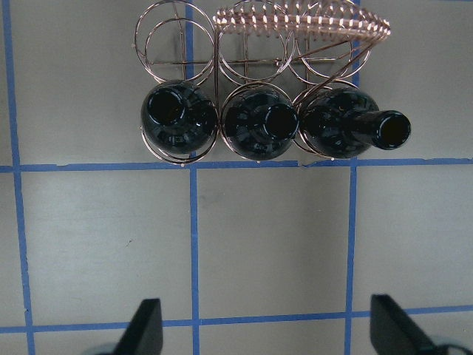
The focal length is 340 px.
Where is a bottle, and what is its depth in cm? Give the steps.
Pixel: (344, 122)
Edge pixels: (347, 88), (360, 152)
Size in pixels = sqrt((360 - 347)^2 + (152 - 88)^2) = 65 px
Actual size ≈ 6.6 cm
Depth = focal length * actual size / size in pixels = 340 * 6.6 / 65 = 34.5 cm
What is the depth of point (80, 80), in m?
0.466
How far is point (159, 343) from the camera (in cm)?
14.1
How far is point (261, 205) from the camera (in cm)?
50.4
